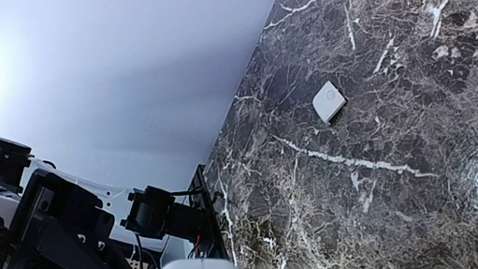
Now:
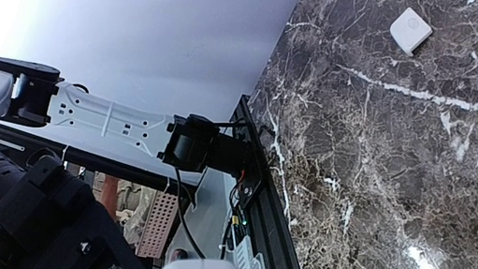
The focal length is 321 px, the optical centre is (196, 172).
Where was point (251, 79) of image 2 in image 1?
[206, 149]
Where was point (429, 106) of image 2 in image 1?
[342, 168]
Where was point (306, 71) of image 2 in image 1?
[249, 142]
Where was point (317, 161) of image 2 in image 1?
[258, 224]
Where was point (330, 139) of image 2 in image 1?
[268, 203]
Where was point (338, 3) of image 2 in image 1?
[275, 77]
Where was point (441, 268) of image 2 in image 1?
out of view
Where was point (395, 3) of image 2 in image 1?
[318, 77]
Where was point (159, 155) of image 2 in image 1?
[122, 222]
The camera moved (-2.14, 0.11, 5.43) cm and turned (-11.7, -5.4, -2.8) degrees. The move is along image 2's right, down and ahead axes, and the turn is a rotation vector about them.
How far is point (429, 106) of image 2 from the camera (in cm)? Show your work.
In image 1: (342, 168)
Lens distortion: too large to triangulate
Estimated depth ≈ 20.2 cm
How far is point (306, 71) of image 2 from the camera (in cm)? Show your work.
In image 1: (249, 142)
Lens distortion: too large to triangulate
Estimated depth ≈ 43.4 cm
